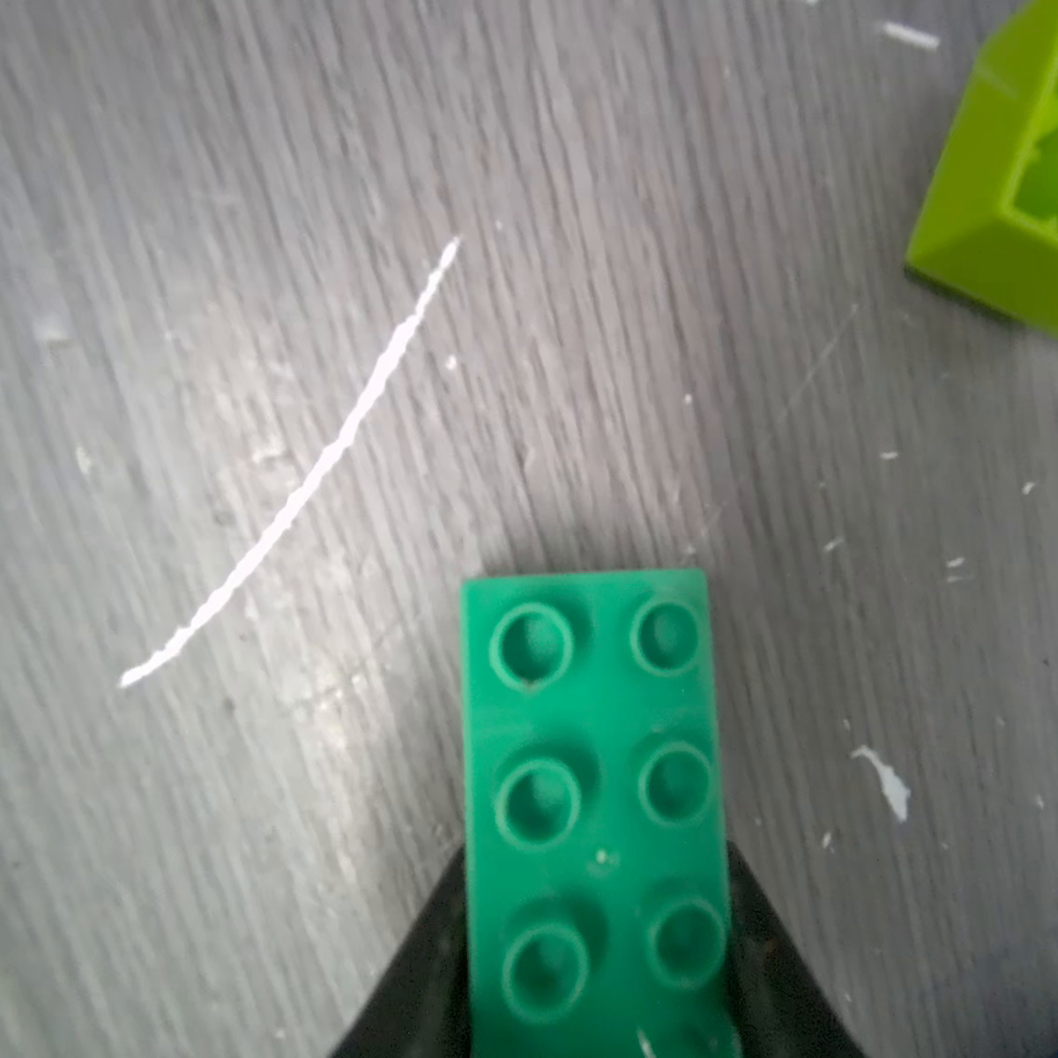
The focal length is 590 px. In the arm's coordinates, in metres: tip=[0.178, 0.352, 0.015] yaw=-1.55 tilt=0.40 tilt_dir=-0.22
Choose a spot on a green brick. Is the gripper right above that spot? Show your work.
Green brick: at (595, 824)
Where the gripper would land: (612, 871)
Offset right in the image ≈ -0.005 m
Offset up in the image ≈ 0.021 m
Image right, in the arm's axes = (cos(yaw), sin(yaw)) = (cos(-1.55), sin(-1.55)) = (0.021, -1.000)
Image up, in the arm's axes = (-sin(yaw), cos(yaw)) = (1.000, 0.021)
Move = offset right × image right + offset up × image up = -0.005 × (0.021, -1.000) + 0.021 × (1.000, 0.021) = (0.021, 0.005) m
Goal = tip + move = (0.178, 0.352) + (0.021, 0.005) = (0.199, 0.357) m
Distance to move = √(0.021² + 0.005²) = 0.022 m
Lined up (within 0.02 m)? 0.022 ≥ 0.02, so no
